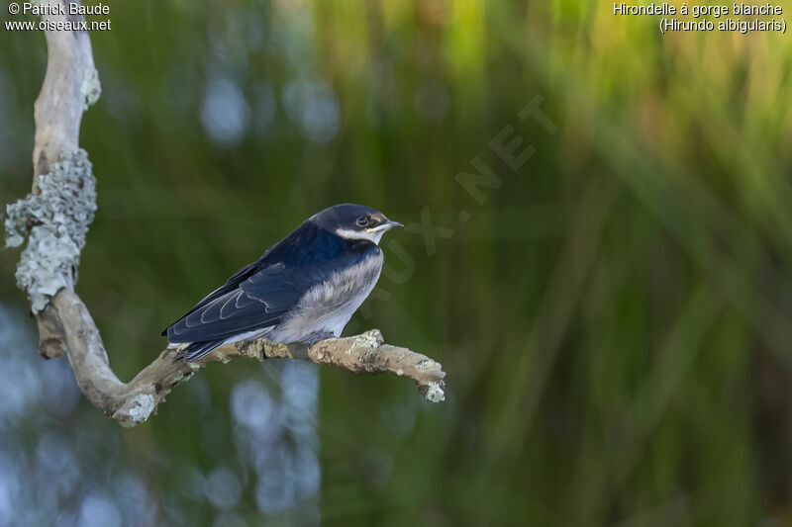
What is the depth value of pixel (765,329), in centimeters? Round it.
It's about 80 cm away.
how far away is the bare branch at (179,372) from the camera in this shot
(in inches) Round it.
Looks like 25 in.
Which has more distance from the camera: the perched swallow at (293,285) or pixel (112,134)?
I think pixel (112,134).
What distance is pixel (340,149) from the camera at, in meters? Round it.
Depth: 0.81 m.
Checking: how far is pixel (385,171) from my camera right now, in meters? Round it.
I'd say 0.81 m.
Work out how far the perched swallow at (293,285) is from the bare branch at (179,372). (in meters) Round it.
About 0.08 m.
